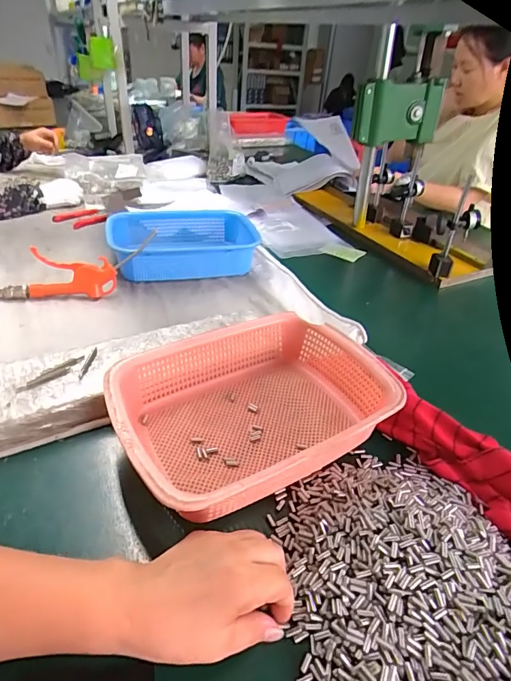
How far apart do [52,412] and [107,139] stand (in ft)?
4.842

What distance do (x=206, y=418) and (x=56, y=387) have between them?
177 millimetres

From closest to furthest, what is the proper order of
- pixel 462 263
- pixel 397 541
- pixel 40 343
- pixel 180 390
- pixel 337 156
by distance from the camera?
pixel 397 541 → pixel 180 390 → pixel 40 343 → pixel 462 263 → pixel 337 156

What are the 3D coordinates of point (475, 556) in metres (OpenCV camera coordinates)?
(0.189, 0.185, 0.360)

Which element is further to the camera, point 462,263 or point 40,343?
point 462,263

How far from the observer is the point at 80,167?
1.187 metres

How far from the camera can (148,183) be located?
1186mm

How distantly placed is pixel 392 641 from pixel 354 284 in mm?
716

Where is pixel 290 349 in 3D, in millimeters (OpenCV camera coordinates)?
(50, 13, 593)

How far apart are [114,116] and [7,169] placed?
137.7cm

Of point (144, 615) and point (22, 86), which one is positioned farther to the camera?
point (22, 86)

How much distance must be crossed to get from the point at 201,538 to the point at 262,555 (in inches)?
1.95

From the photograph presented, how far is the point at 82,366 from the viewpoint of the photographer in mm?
520

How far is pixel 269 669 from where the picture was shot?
30.9cm

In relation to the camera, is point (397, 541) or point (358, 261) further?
point (358, 261)

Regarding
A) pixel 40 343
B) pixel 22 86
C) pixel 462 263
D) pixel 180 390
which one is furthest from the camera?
pixel 22 86

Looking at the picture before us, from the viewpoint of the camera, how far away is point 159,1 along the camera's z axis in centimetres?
95.7

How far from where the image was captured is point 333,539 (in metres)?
0.376

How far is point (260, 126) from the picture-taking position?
1.849m

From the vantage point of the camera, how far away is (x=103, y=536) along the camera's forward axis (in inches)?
15.20

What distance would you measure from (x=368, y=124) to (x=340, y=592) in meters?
0.897

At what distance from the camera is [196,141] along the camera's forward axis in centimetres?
165.4

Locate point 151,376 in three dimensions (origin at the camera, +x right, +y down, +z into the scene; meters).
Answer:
(-0.125, 0.043, 0.504)
